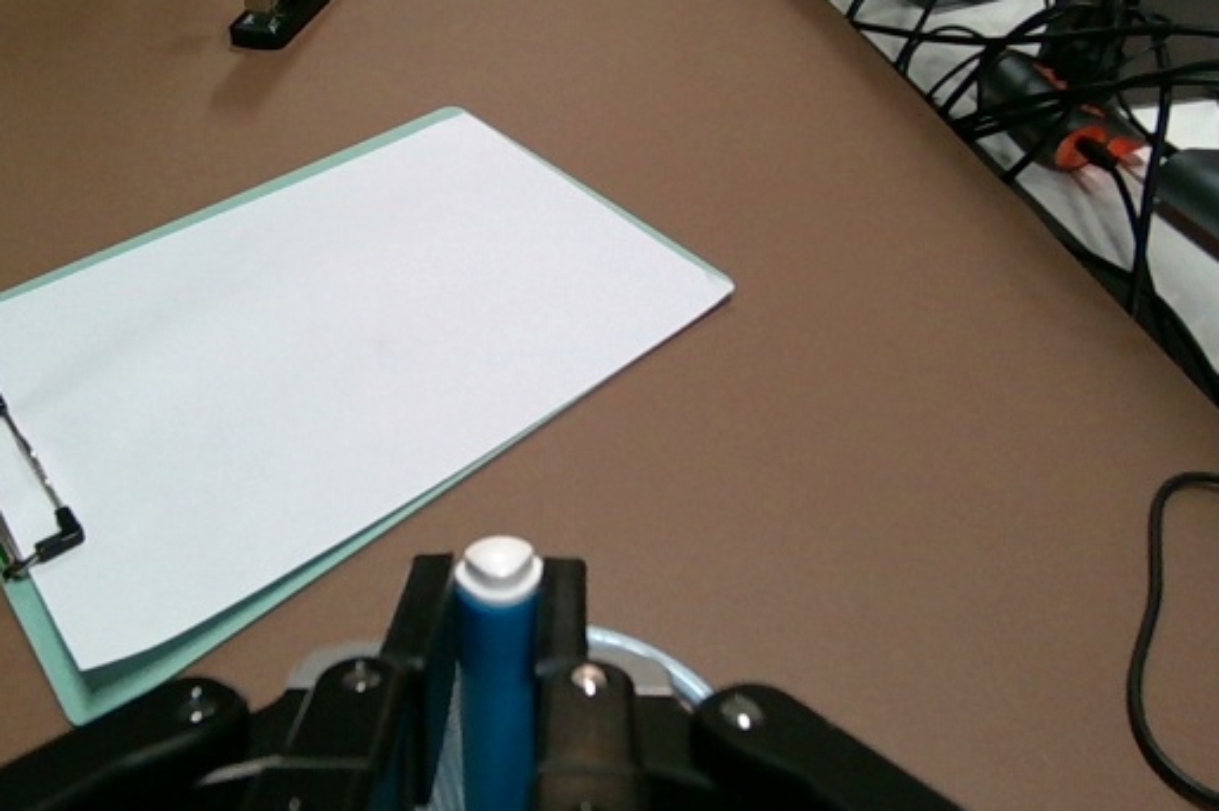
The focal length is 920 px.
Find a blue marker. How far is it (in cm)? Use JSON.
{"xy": [496, 575], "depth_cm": 14.2}
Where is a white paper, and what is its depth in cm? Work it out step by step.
Location: (250, 385)
Opposite edges: (52, 483), (613, 211)
Size in pixels = √((613 − 52)² + (483 − 211)²) = 623 px
Actual size ≈ 27.6 cm
Depth = focal length × actual size / size in pixels = 920 × 27.6 / 623 = 40.8 cm
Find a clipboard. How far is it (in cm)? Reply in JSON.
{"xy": [364, 183], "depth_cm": 48.9}
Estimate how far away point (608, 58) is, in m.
0.605
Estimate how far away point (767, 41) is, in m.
0.628
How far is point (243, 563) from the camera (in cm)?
31.4
